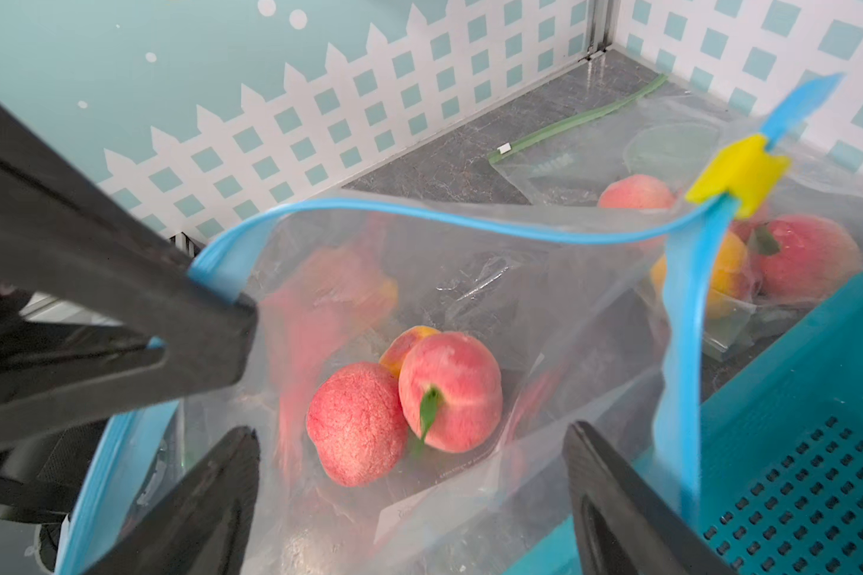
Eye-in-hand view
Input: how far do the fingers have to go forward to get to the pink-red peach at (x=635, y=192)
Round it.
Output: 30 cm
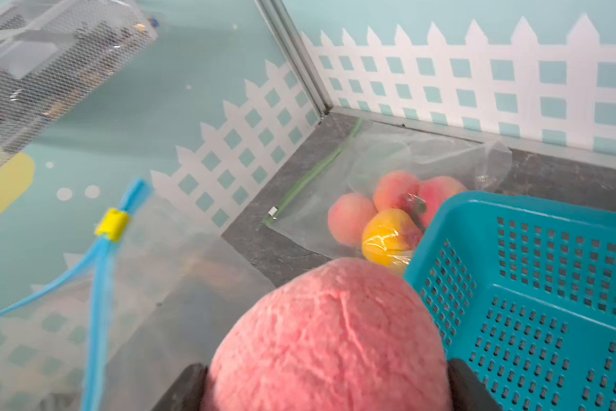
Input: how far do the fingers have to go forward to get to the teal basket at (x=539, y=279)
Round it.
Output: 22 cm
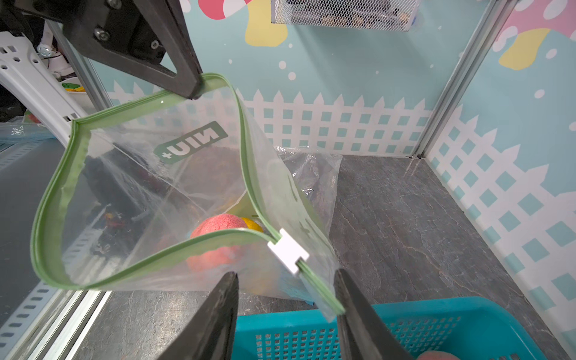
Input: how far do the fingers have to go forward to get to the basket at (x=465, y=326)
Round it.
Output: 9 cm
